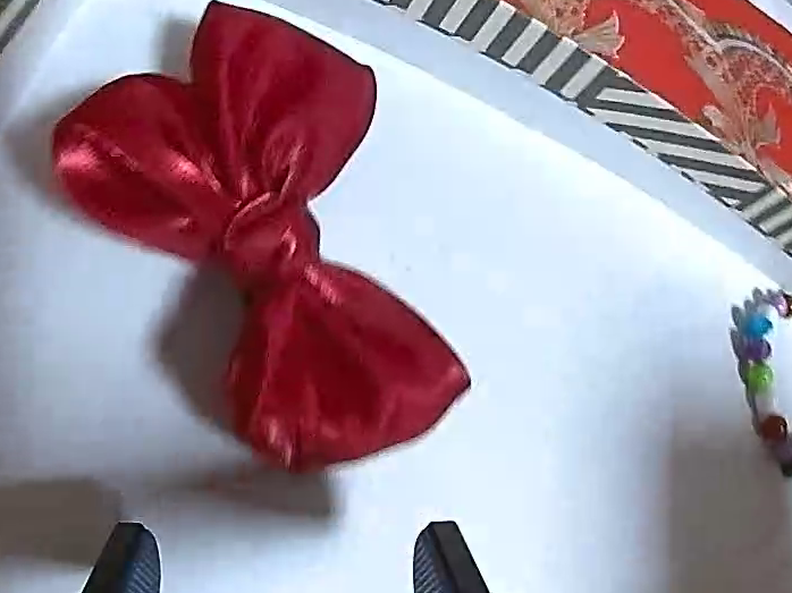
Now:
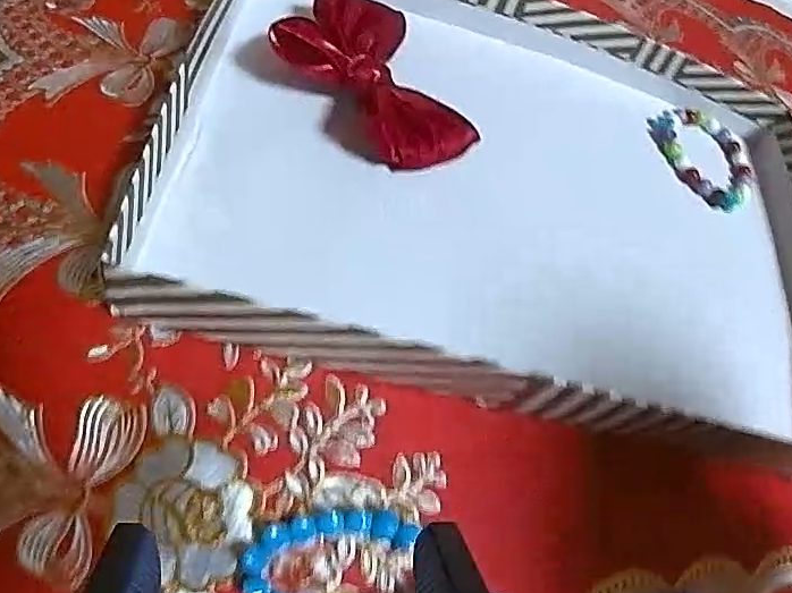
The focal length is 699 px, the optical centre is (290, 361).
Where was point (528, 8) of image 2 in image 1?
[604, 95]
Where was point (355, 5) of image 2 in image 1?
[279, 50]
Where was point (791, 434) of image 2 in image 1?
out of view
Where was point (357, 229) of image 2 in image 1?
out of view
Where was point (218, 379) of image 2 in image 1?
out of view
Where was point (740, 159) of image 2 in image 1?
out of view
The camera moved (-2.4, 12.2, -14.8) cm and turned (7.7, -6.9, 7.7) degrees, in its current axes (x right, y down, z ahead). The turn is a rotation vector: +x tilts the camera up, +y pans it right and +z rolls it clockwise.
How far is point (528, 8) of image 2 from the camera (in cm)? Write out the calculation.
Same point in image 1: (604, 95)
Lens distortion: too large to triangulate
Estimated depth ≈ 32.3 cm
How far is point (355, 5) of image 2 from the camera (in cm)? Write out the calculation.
Same point in image 1: (279, 50)
Lens distortion: too large to triangulate
Estimated depth ≈ 30.9 cm
